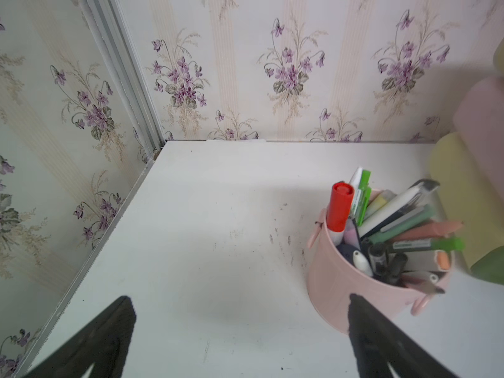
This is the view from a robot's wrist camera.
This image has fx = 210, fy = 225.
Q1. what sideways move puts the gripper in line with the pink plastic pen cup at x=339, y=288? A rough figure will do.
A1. 81 millimeters right.

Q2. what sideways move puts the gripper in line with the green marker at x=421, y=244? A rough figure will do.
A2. 137 millimeters right.

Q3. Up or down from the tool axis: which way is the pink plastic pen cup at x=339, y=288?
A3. Move the gripper down.

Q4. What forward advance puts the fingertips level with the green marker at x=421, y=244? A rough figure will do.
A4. Roughly 66 millimeters.

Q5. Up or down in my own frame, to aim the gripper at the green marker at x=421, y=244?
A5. You'd move down.

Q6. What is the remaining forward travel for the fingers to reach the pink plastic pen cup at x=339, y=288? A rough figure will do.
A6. Roughly 64 millimeters ahead of the tips.

